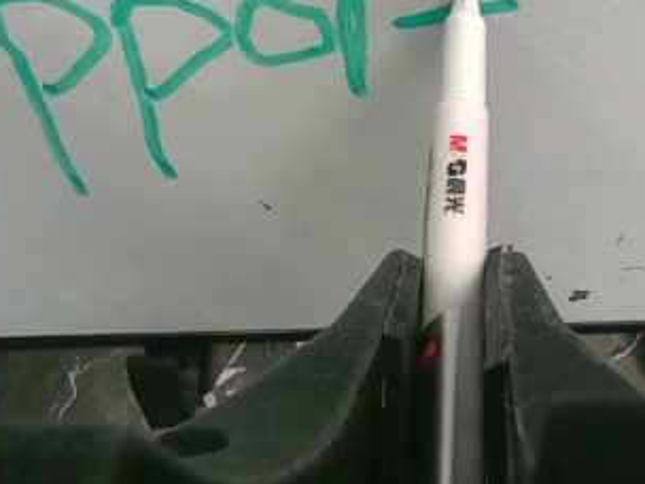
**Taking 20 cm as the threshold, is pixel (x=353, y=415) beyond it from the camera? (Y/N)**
N

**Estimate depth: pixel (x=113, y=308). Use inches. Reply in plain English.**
From the lens, pixel (x=113, y=308) is about 10.5 in away.

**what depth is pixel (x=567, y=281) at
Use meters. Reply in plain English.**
From where the picture was taken, pixel (x=567, y=281) is about 0.240 m away.

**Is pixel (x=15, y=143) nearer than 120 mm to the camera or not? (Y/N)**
N

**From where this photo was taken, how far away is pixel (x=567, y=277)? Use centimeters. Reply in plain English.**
Pixel (x=567, y=277) has a depth from the camera of 23.8 cm.

